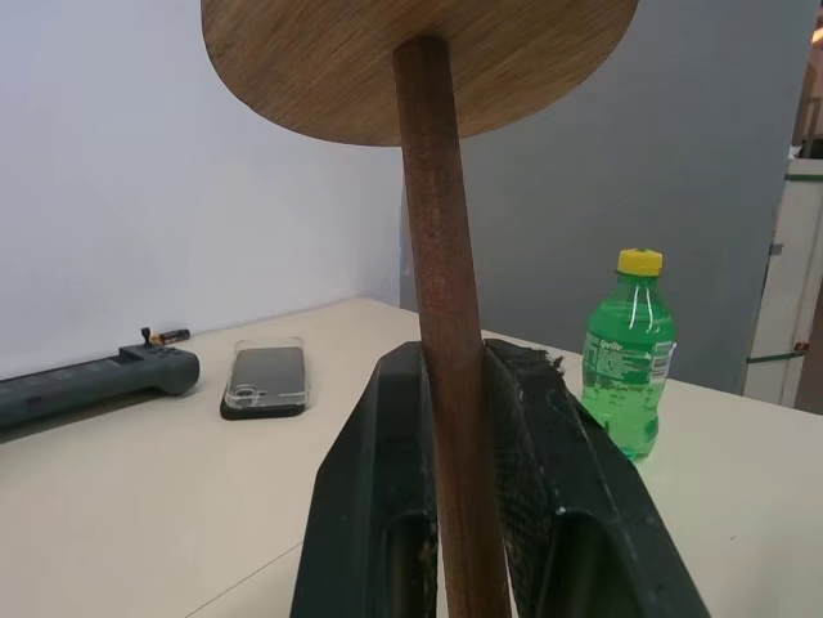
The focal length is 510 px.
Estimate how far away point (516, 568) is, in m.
0.072
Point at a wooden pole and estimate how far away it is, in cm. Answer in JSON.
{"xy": [439, 219], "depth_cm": 9.8}
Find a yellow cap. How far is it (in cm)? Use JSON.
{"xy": [641, 263], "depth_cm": 35.5}
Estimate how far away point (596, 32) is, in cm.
11.0
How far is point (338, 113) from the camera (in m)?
0.136
